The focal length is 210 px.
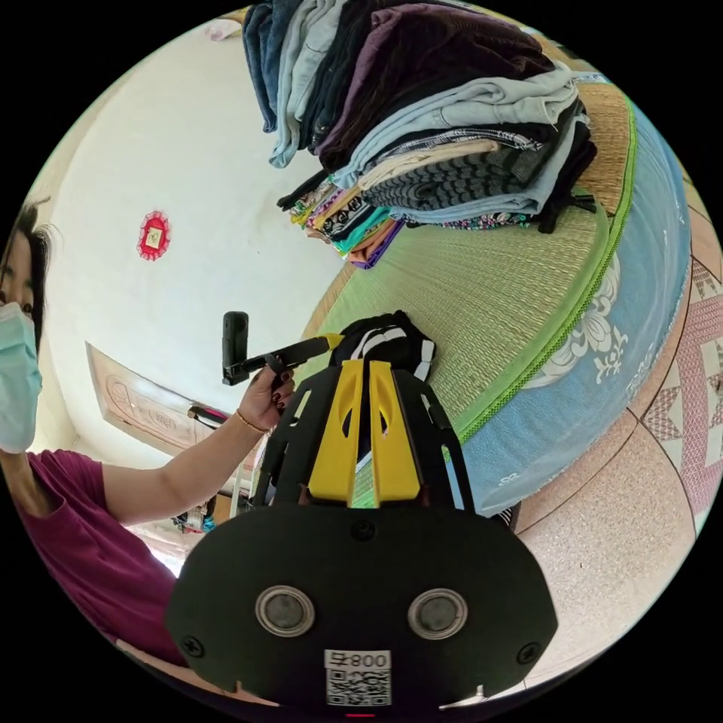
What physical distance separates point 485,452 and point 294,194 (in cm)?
86.1

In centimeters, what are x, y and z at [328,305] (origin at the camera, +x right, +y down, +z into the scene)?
(-19.5, -34.0, 111.3)

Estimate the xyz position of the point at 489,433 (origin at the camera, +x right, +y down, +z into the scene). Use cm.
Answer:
(14.2, 7.5, 21.0)

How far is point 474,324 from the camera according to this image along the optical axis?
26.3cm

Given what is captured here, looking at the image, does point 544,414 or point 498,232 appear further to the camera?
point 498,232

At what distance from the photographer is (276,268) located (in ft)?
3.809

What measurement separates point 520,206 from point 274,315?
1.417 m

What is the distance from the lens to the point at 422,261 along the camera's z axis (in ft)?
1.486

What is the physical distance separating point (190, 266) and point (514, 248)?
1603 mm

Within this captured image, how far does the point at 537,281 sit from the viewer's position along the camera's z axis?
0.191 metres

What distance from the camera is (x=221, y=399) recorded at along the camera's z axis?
162.4cm

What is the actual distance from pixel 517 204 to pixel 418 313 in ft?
0.845

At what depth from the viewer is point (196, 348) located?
1.316m

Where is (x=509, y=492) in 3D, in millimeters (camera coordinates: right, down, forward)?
(231, 197, 255)

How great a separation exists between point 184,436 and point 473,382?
116.51 inches

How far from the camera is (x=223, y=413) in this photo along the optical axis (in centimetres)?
171.2

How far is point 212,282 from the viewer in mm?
1100

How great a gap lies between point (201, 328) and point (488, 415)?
1.707m

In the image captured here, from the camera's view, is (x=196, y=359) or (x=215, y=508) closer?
(x=196, y=359)

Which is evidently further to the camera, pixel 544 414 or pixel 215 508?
pixel 215 508

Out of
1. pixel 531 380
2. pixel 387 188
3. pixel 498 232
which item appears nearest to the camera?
pixel 531 380

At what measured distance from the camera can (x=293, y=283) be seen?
48.75 inches

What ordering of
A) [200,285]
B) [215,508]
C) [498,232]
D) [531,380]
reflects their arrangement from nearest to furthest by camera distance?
[531,380], [498,232], [200,285], [215,508]
